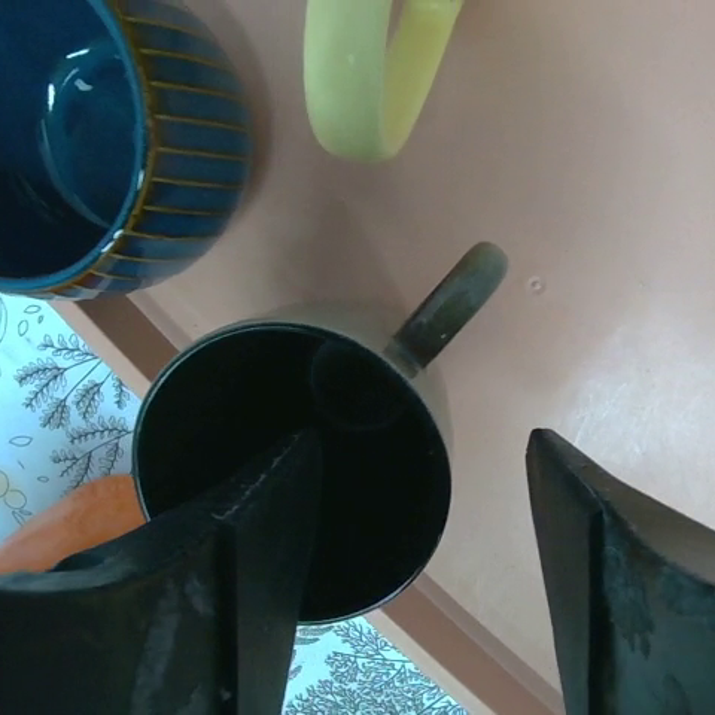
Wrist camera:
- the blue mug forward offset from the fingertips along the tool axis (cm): 9.8
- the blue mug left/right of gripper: left
